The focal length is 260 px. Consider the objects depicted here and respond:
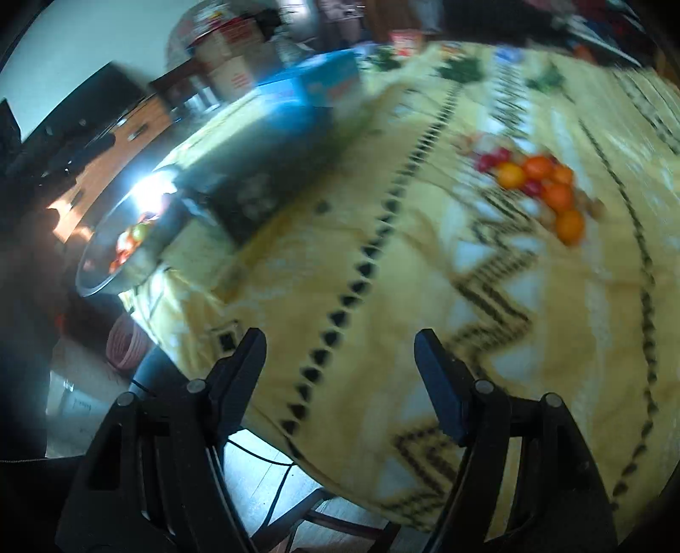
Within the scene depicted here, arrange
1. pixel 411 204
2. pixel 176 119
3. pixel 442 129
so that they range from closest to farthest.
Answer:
pixel 411 204 → pixel 442 129 → pixel 176 119

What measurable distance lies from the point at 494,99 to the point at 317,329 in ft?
1.89

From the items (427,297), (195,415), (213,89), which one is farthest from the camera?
(213,89)

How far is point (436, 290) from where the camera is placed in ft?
0.68

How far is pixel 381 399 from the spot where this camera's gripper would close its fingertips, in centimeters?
7.4

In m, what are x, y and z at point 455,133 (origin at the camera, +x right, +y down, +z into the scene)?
(0.192, -0.219, 0.344)

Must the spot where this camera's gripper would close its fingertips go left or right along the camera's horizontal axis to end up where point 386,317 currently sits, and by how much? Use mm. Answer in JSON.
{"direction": "right", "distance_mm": 40}

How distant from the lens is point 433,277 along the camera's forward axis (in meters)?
0.22

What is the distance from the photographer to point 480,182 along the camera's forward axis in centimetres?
27.5

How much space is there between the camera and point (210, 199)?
0.20m

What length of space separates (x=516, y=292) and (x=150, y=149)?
61.82 inches

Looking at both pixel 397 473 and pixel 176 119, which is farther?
pixel 176 119

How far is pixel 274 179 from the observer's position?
24.7 centimetres

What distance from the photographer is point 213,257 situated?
25.8 cm

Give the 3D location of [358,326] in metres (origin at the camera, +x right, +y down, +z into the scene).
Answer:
(0.019, 0.046, 0.210)

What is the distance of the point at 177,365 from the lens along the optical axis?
0.24 m

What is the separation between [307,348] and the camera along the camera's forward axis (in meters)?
0.21

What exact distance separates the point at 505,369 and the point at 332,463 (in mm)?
141

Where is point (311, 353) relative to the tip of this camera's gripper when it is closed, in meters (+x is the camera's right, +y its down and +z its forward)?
(-0.021, 0.032, 0.081)

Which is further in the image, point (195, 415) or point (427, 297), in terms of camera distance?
point (427, 297)

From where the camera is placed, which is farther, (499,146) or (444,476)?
(499,146)

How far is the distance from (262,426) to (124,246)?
393mm

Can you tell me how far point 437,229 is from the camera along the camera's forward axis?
24.2 centimetres

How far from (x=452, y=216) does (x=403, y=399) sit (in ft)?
0.59

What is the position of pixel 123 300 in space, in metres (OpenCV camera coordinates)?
(-0.368, 0.052, 0.342)

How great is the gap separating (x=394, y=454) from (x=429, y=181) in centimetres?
28.1

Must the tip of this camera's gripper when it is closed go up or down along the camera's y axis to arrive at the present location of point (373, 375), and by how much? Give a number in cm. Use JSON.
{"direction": "down", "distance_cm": 4.1}
